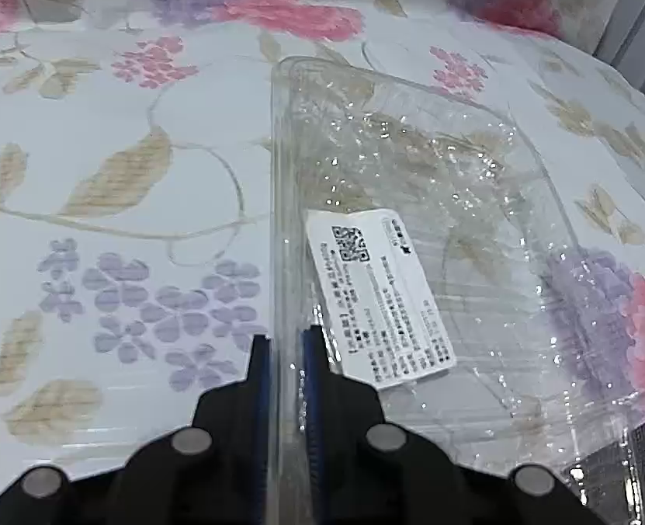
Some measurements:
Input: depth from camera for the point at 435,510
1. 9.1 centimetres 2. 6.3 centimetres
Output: 2
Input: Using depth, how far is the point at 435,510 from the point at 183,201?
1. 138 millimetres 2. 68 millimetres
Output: 1
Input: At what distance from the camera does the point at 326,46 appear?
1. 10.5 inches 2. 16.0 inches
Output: 1
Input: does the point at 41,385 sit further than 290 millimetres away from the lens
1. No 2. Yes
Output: 1
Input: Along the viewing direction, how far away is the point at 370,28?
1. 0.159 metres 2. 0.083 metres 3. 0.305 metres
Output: 3
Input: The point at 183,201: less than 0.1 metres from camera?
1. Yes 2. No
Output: 2
